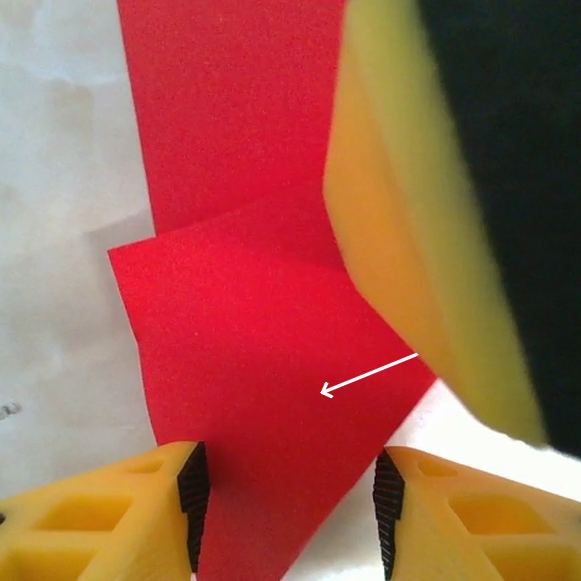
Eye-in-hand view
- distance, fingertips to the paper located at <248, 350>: 2.7 centimetres
